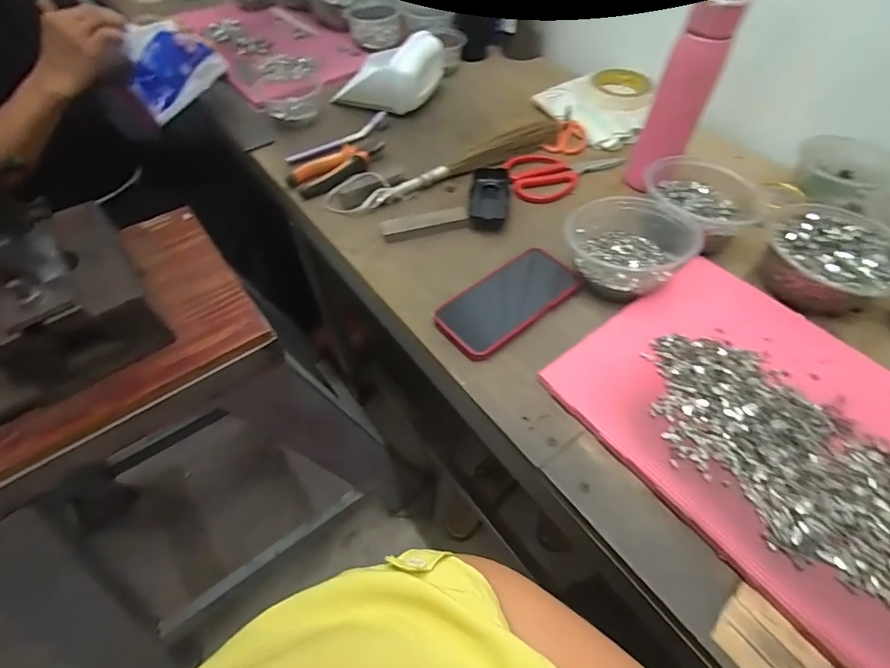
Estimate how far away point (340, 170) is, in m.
0.627
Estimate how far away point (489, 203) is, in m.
0.575
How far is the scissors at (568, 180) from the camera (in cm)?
62.6
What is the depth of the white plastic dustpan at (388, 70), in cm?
72.9
